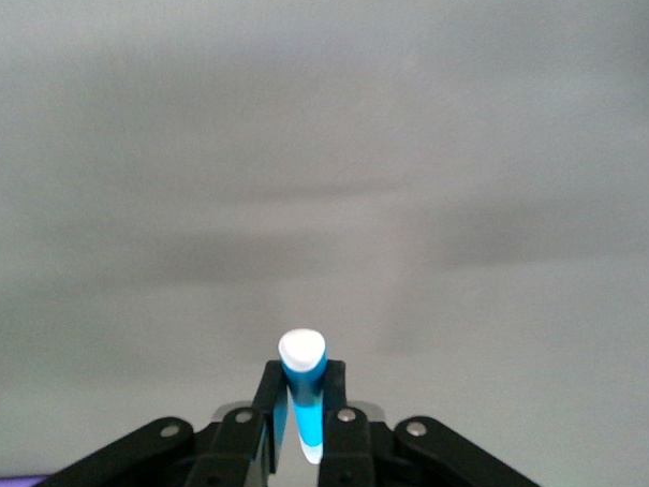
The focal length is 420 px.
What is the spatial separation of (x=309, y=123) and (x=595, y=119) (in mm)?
150

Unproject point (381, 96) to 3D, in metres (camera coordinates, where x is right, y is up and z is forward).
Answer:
(0.029, 0.075, 0.212)

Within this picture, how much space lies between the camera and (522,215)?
0.814 ft

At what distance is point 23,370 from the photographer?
33.8cm

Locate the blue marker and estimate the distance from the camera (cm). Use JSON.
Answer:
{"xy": [303, 393], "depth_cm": 15.3}

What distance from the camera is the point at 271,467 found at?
133mm

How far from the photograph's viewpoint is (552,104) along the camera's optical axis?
0.21m

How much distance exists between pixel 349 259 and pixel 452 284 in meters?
0.07

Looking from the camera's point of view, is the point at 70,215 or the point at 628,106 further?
the point at 70,215

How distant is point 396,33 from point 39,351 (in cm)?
34.4

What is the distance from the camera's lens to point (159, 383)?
343mm

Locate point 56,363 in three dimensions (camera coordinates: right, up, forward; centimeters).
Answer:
(-21.7, -9.7, 33.2)

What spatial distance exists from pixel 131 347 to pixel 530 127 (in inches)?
12.28

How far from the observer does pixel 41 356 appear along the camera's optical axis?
0.33 meters

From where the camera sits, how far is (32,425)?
38.1 cm

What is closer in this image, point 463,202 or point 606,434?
point 463,202

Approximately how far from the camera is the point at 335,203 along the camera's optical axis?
24.6cm

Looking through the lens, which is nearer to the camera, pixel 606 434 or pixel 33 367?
pixel 33 367
